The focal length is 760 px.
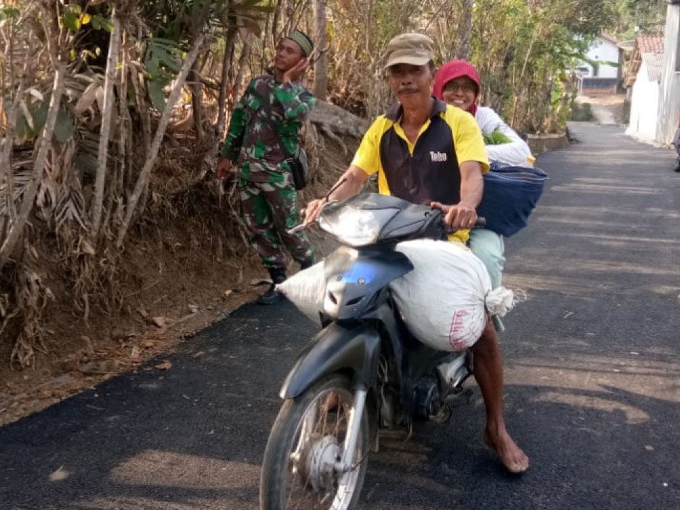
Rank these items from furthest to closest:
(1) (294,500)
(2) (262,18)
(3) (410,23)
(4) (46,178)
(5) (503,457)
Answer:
1. (3) (410,23)
2. (2) (262,18)
3. (4) (46,178)
4. (5) (503,457)
5. (1) (294,500)

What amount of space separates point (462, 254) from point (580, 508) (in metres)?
1.13

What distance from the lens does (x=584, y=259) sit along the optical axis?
24.3ft

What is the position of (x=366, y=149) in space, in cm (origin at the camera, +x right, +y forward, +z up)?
(13, 370, 52)

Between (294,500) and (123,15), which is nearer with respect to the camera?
(294,500)

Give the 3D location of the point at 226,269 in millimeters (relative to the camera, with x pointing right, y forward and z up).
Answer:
(-942, 6251, -124)

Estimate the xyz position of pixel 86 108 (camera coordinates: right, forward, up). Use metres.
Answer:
(-1.58, 4.68, 0.91)

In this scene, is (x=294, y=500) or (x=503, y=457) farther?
(x=503, y=457)

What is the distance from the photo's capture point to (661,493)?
319cm

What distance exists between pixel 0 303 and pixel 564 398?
10.4 feet

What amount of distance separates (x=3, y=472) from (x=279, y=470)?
4.84 feet

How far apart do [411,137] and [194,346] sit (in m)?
2.17

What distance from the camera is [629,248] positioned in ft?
25.9

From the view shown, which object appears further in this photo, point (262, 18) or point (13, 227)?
point (262, 18)

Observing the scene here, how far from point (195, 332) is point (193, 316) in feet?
1.08

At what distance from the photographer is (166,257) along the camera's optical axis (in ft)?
18.8

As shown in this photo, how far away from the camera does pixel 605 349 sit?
16.1ft

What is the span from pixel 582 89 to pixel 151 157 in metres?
73.2

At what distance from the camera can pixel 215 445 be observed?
3551mm

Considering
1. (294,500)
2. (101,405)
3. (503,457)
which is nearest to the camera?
(294,500)

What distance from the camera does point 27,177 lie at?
476 cm

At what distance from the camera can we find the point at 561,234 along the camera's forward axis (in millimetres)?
8629

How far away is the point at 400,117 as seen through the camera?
11.8ft
